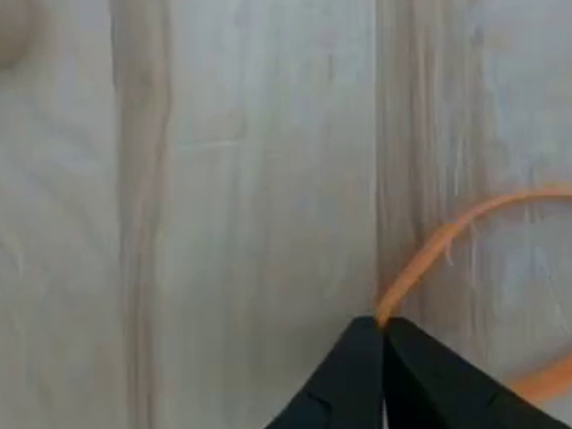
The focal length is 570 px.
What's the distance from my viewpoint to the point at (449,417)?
Estimated at 6.5 cm.

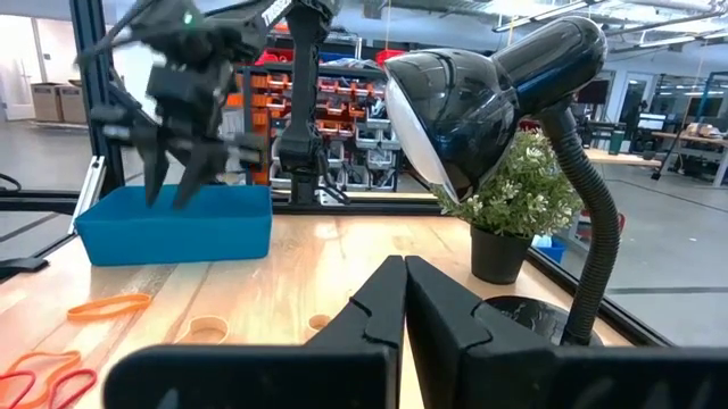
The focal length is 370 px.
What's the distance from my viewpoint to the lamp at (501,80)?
Estimated at 26.9 cm.

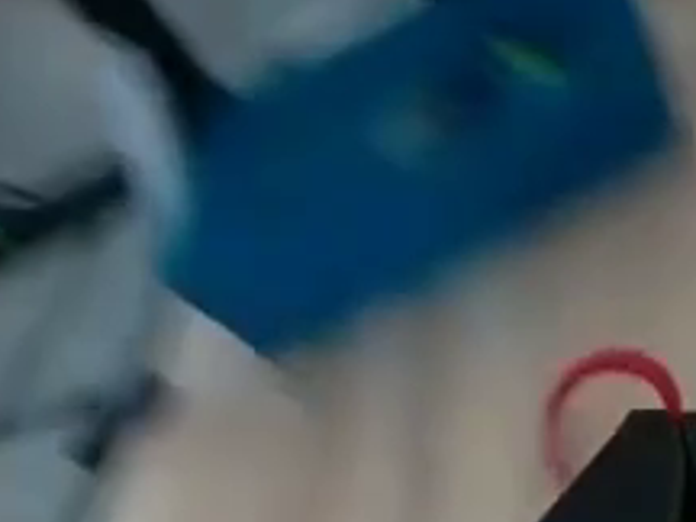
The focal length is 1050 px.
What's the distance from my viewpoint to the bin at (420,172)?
Estimated at 45.1 cm.

